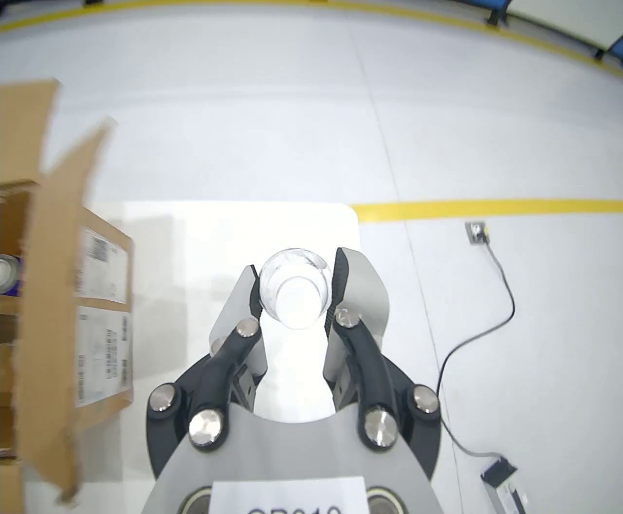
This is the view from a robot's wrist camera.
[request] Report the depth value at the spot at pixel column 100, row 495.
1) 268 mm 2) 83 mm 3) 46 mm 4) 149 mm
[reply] 1
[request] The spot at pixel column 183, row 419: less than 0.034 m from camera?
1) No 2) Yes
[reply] 1
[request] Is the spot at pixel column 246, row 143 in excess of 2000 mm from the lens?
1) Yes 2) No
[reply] 2
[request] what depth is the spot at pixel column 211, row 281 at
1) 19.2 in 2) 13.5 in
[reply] 2
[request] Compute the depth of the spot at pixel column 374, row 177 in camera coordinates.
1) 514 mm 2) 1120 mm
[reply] 2
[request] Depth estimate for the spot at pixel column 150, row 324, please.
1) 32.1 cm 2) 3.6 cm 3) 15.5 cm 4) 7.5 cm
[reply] 1
